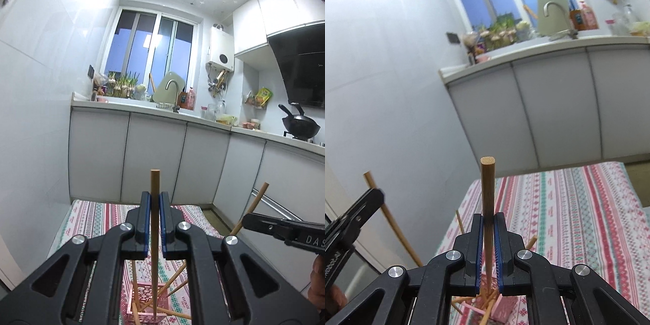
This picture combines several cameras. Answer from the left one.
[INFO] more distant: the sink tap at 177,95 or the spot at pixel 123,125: The sink tap at 177,95.
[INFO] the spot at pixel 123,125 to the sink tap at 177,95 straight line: 27 inches.
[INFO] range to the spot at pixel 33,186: 18 inches.
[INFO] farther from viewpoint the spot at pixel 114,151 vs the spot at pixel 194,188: The spot at pixel 194,188.
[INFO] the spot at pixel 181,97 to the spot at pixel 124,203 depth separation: 18 inches.
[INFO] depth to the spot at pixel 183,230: 3 inches.
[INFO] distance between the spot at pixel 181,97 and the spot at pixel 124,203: 47 inches.
